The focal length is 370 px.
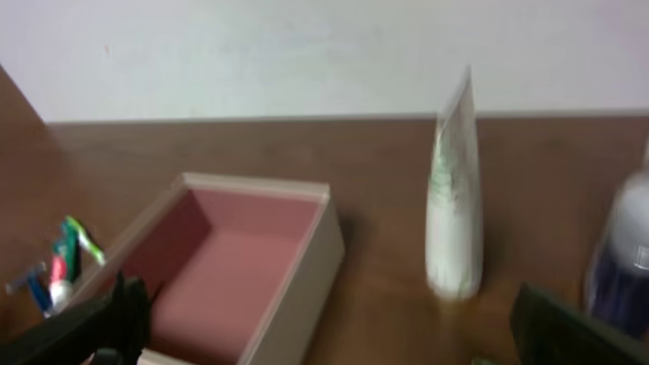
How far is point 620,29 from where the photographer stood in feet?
1.468

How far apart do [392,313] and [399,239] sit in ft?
0.297

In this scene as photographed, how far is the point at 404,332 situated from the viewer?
0.330 m

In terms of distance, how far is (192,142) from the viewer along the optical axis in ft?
2.212

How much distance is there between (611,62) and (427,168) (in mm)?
281

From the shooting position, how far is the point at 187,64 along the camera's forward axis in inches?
27.04

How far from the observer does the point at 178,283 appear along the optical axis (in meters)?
0.426

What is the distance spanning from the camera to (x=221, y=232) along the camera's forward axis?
0.479 m

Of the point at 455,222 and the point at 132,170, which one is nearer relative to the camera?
the point at 455,222

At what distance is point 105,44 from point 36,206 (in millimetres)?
328

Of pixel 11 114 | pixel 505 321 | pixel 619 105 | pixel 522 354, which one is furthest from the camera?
pixel 11 114

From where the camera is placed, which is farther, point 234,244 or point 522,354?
point 234,244

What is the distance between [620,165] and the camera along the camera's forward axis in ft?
1.399

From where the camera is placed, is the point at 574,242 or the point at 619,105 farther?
the point at 619,105

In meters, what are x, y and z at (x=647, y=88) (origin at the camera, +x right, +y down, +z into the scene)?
(0.436, -0.127, 0.483)

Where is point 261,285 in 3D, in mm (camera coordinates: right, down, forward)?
(-68, 111, 401)

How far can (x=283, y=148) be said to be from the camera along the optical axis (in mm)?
597

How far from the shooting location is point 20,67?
831 mm

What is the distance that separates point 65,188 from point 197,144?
0.783 ft

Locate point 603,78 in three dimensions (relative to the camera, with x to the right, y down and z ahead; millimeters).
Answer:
(382, -143, 490)

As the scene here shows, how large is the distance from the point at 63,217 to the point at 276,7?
0.465 meters

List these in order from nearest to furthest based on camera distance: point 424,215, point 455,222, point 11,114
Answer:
point 455,222, point 424,215, point 11,114

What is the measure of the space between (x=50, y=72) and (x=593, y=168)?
3.395 feet
